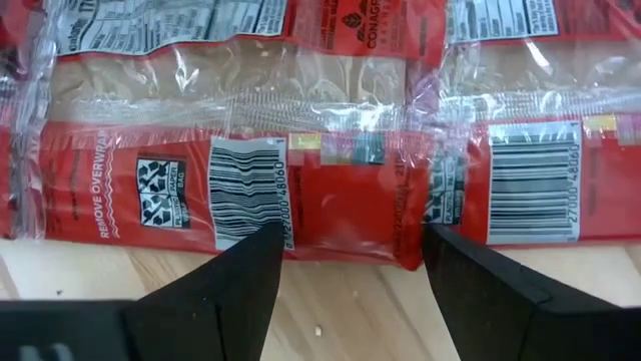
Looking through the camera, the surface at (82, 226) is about 11 cm away.
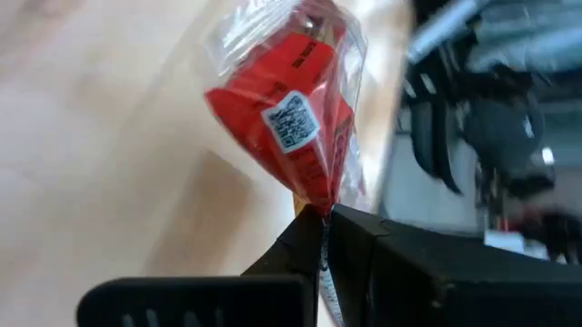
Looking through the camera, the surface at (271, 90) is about 9 cm away.
